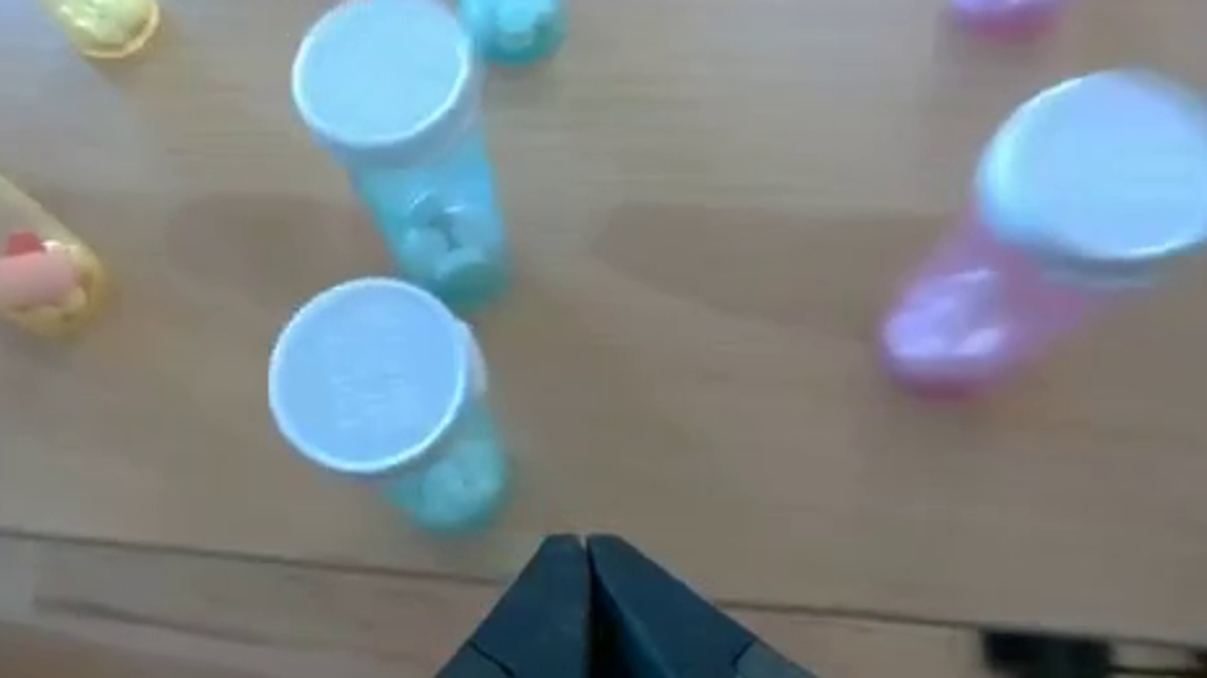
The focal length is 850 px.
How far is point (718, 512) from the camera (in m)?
0.159
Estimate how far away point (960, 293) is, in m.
0.146
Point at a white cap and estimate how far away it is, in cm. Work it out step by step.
Location: (1114, 165)
Endpoints: (1036, 100), (1185, 249)
Span in the image = √((1185 - 1036)² + (249 - 100)²) = 211 px
Actual span ≈ 2.6 cm
Depth = focal length · actual span / span in the image = 850 · 2.6 / 211 = 10.5 cm
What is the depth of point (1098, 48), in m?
0.179
